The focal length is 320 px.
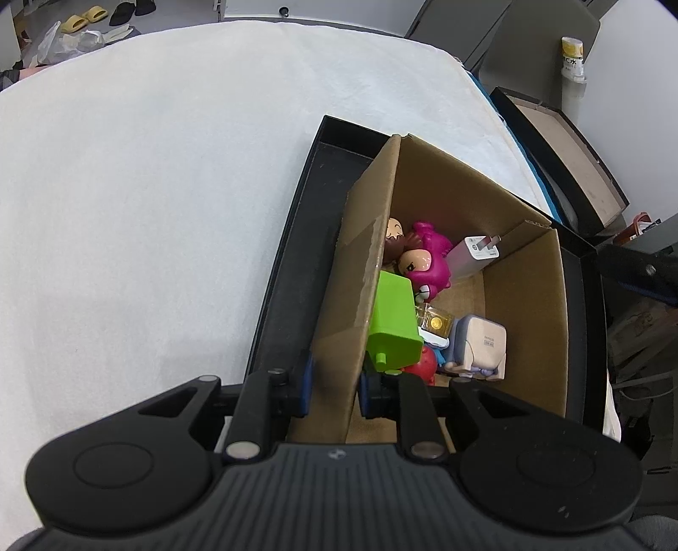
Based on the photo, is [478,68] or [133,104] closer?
[133,104]

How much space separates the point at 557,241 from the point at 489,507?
21.5 cm

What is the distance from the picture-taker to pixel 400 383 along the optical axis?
0.302ft

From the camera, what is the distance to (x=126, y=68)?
0.239 meters

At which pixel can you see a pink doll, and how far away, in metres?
[426, 260], 0.205 metres

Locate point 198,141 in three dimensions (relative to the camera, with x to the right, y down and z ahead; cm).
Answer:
(-11.7, -12.0, 23.2)

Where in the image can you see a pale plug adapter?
(471, 258)

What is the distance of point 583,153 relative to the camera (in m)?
0.578

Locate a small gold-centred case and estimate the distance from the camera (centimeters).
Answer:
(437, 320), 20.1 centimeters

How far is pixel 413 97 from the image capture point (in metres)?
0.341

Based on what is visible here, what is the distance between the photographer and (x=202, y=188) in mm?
219

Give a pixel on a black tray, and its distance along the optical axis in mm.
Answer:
(313, 199), 241 mm

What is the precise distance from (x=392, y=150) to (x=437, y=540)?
6.50 inches

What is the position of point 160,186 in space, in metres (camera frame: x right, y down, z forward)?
(-0.135, -0.074, 0.209)

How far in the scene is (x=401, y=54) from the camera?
38.1 cm

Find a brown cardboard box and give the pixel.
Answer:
(530, 305)

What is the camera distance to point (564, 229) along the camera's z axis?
29.8 centimetres

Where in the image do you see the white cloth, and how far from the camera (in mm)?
(148, 190), 205 mm

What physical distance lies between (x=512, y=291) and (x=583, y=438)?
188mm

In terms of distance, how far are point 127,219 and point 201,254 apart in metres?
0.068

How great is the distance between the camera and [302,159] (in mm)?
255

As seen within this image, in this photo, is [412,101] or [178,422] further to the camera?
[412,101]

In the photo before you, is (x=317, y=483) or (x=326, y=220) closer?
(x=317, y=483)
